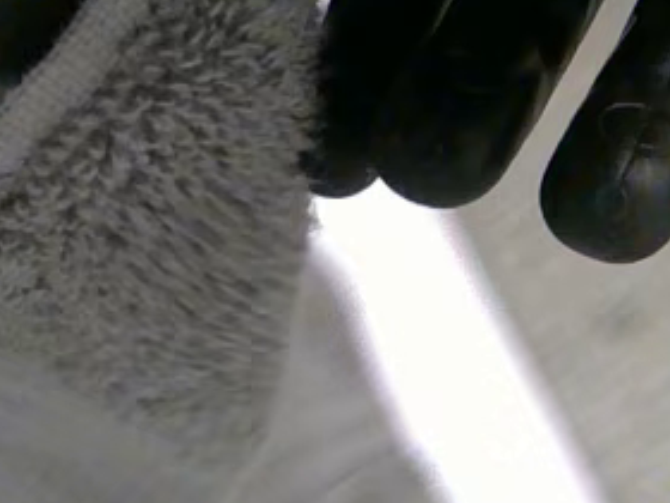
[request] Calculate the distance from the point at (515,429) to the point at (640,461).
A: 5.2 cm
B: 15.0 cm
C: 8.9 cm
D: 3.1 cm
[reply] C
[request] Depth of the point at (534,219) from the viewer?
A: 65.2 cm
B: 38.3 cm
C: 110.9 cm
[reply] A
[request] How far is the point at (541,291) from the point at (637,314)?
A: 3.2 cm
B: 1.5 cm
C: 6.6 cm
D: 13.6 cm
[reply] C
